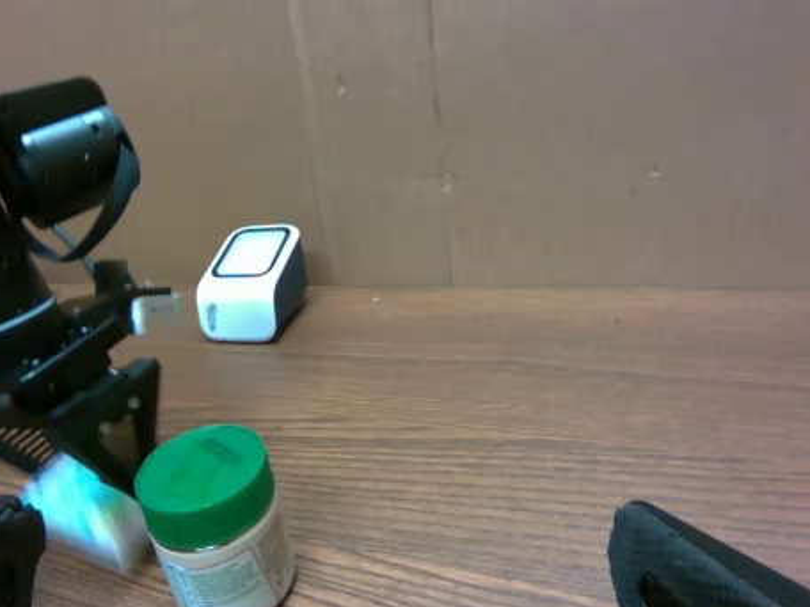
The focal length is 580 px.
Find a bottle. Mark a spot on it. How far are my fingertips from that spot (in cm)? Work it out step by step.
Where the fingertips would meet: at (334, 528), depth: about 9.5 cm
Bottle: at (205, 480), depth: about 27.5 cm
Ahead = object depth - fingertip depth = 27.5 - 9.5 = 18.0 cm
Right of the fingertips: about -6.2 cm
Down from the fingertips: about 4.3 cm
Total distance = sqrt(ahead^2 + right^2 + down^2) = sqrt(18.0^2 + (-6.2)^2 + 4.3^2) = 19.5 cm
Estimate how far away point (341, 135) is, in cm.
62.0
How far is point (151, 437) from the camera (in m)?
0.322
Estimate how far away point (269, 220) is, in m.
0.705
